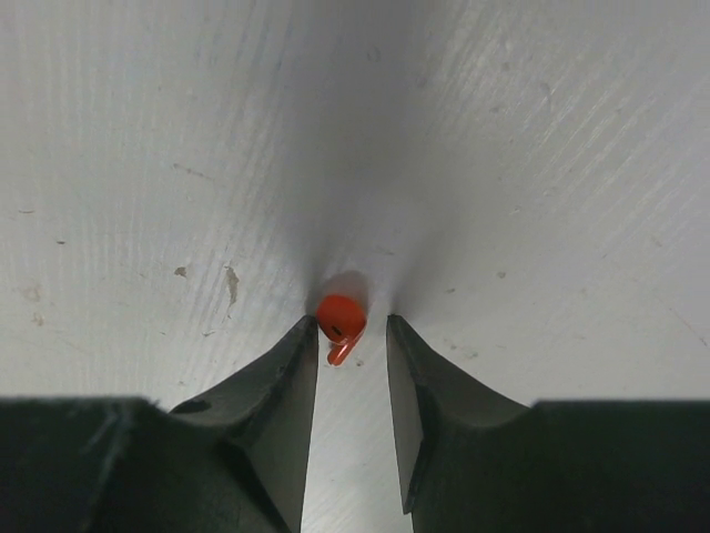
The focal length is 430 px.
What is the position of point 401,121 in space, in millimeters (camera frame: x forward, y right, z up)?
(105, 11, 36)

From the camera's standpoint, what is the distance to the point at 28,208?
121mm

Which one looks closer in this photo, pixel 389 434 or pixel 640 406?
pixel 640 406

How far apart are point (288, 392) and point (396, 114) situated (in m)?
0.068

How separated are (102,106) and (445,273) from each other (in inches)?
4.08

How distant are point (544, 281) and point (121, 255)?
13.3 cm

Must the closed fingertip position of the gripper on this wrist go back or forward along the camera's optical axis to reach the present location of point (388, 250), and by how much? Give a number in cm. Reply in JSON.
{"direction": "back", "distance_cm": 1.9}

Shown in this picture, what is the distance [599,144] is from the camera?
0.109 meters

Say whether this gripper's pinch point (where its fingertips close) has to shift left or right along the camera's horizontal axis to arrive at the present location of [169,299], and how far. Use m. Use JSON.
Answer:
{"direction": "left", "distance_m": 0.061}

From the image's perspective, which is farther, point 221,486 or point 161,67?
point 161,67

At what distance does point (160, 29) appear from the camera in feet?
0.302

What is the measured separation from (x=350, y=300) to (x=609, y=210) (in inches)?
3.21

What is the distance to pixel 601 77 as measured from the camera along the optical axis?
9.8 cm

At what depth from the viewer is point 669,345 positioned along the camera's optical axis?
15.9cm

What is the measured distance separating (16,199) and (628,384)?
0.224 m

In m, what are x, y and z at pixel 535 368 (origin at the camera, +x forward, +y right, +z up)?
(0.167, 0.070, -0.038)

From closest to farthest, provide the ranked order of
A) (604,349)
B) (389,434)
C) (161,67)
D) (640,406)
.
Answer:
1. (640,406)
2. (161,67)
3. (604,349)
4. (389,434)

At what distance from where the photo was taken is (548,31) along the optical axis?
0.092 metres

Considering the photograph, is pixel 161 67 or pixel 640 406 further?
pixel 161 67

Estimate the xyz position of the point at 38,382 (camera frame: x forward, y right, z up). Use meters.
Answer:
(0.175, -0.130, -0.046)

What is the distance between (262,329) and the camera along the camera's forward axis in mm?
154

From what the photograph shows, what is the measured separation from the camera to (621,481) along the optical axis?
0.101 feet

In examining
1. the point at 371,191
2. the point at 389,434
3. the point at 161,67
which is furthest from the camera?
the point at 389,434

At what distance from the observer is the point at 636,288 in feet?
0.460

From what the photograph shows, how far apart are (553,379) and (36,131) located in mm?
189

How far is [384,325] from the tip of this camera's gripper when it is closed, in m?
0.012

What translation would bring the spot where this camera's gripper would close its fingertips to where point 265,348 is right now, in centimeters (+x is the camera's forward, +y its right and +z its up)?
(1.1, -3.2, -1.1)
